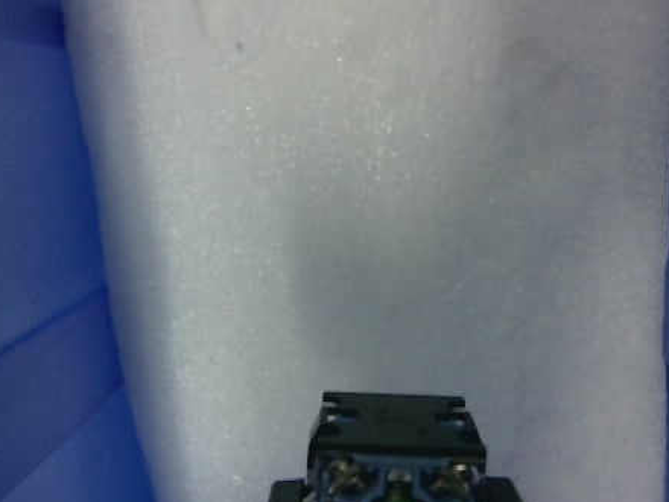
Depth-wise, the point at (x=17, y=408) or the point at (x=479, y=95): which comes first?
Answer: It looks like the point at (x=17, y=408) is nearer.
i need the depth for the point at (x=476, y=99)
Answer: It's roughly 20.0 cm from the lens.
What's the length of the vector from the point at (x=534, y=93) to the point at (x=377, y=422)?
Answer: Looks like 10.3 cm.
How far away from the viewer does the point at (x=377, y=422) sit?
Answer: The point at (x=377, y=422) sits about 15.9 cm away.
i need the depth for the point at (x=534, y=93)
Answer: That's 19.9 cm.
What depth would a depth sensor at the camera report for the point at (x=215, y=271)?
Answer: I'd estimate 21.3 cm.
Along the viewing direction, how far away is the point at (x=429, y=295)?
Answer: 21.1 cm from the camera.
